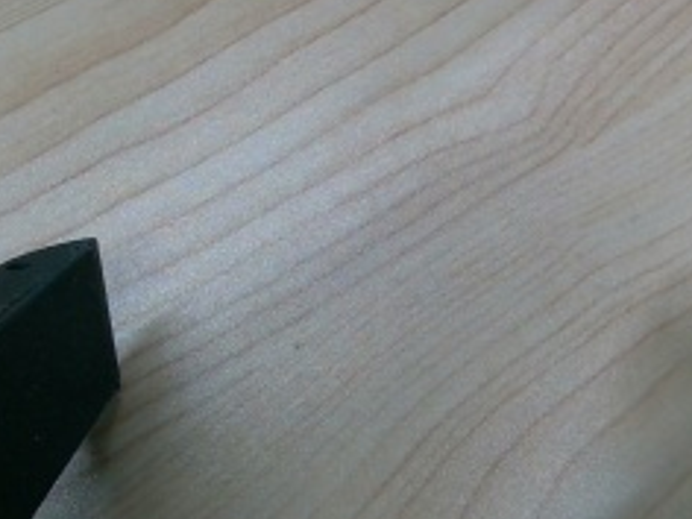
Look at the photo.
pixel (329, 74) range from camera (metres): 0.117
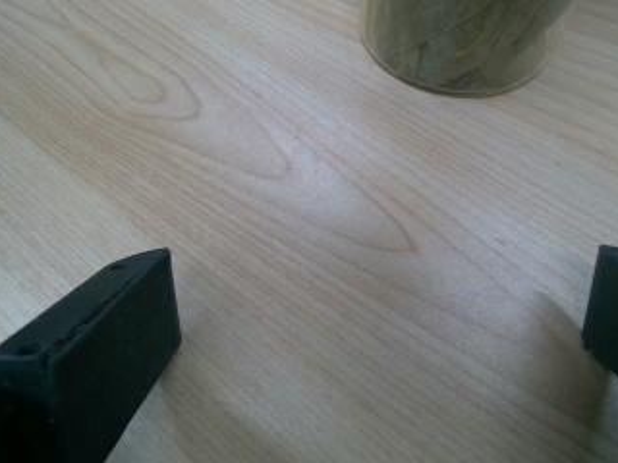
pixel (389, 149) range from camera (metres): 0.119
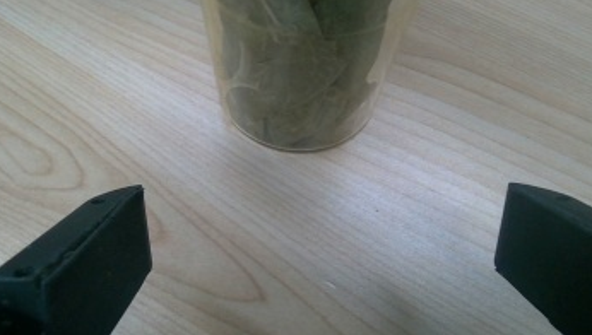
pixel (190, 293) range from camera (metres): 0.116
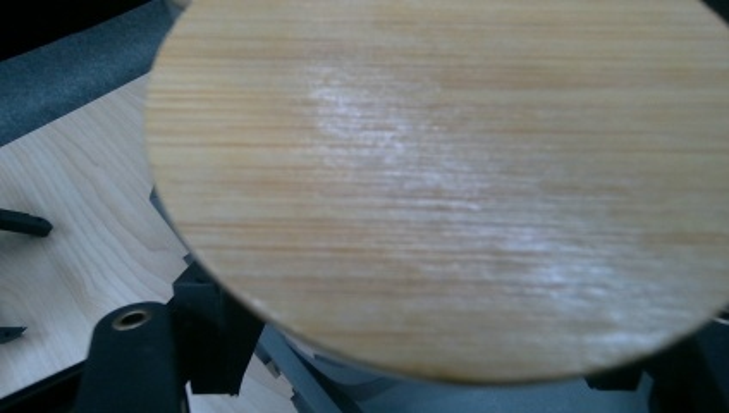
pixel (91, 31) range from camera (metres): 1.245
